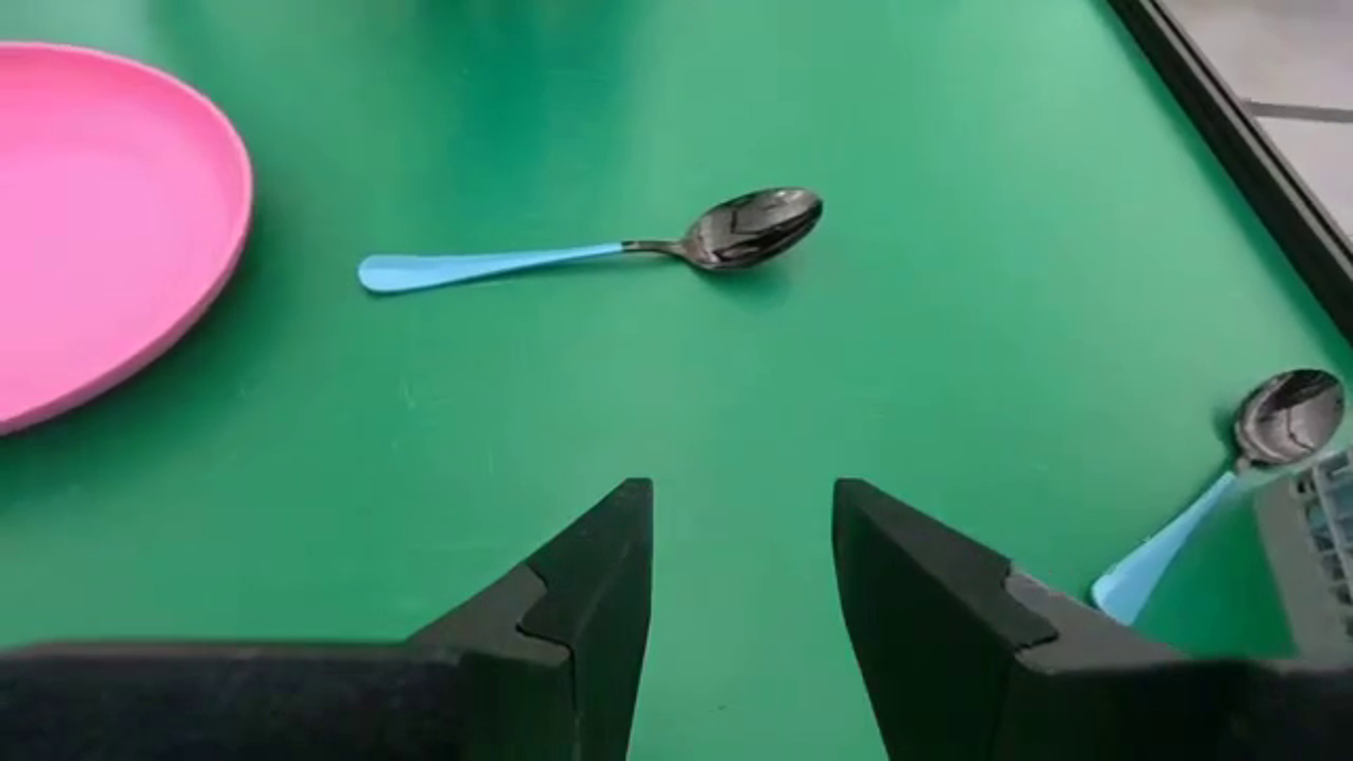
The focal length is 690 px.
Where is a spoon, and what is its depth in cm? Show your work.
Location: (757, 223)
Opposite edges: (383, 291), (817, 218)
Size in pixels = √((817 - 383)² + (291 - 218)²) = 440 px
Actual size ≈ 18.8 cm
Distance from the camera = focal length · actual size / size in pixels = 690 · 18.8 / 440 = 29.5 cm
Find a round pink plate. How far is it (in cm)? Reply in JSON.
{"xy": [123, 159], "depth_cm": 29.4}
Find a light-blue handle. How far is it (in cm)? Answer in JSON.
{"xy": [392, 273], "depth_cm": 29.0}
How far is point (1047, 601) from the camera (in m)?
0.067
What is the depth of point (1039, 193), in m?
0.380
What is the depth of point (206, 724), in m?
0.036
